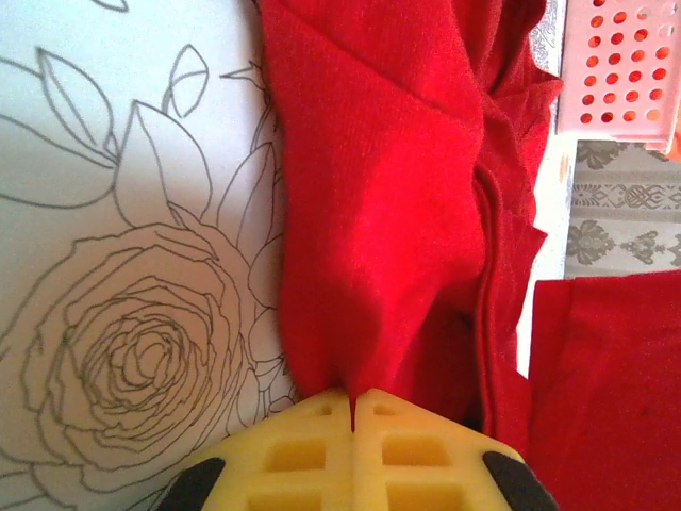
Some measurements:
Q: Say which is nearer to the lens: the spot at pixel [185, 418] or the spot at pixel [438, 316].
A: spot at pixel [185, 418]
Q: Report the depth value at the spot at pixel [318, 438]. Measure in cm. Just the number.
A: 7.0
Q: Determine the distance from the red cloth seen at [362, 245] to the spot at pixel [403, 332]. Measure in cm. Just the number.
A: 2.8
